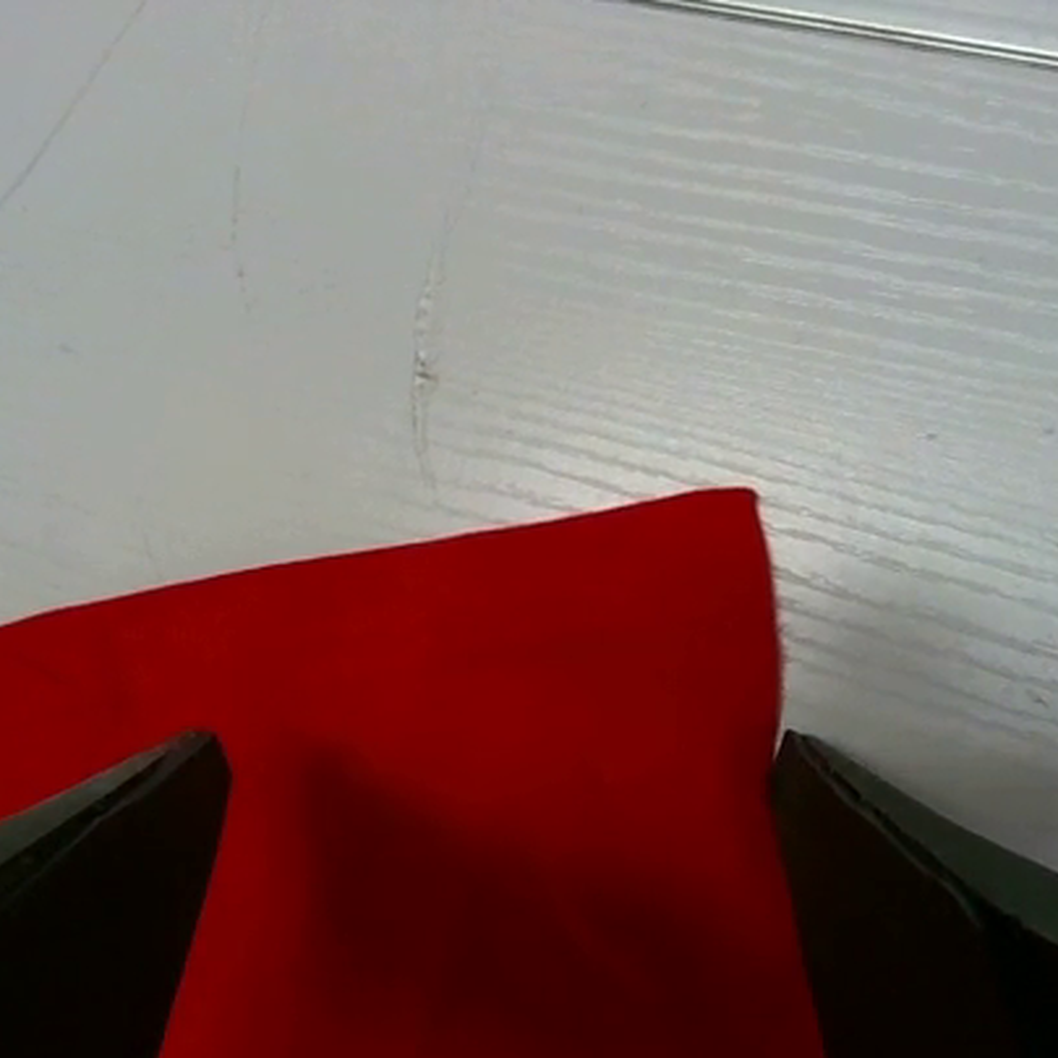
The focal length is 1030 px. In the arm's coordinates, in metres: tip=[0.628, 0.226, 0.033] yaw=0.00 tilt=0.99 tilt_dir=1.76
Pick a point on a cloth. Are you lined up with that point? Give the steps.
Cloth: pixel (492, 1004)
Spot straight below the gripper: (520, 754)
Gap right in the image ≈ -0.005 m
Gap up in the image ≈ -0.039 m
Image right, in the arm's axes = (cos(yaw), sin(yaw)) = (cos(0.00), sin(0.00)) = (1.000, 0.000)
Image up, in the arm's axes = (-sin(yaw), cos(yaw)) = (0.000, 1.000)
Move = gap right * image right + gap up * image up = -0.005 * (1.000, 0.000) + (-0.039) * (0.000, 1.000) = (-0.005, -0.039) m
Target = tip + move = (0.628, 0.226) + (-0.005, -0.039) = (0.623, 0.187) m
Distance to move = sqrt((-0.005)^2 + (-0.039)^2) = 0.039 m
Lined up (within 0.02 m)? 0.039 >= 0.02, so no
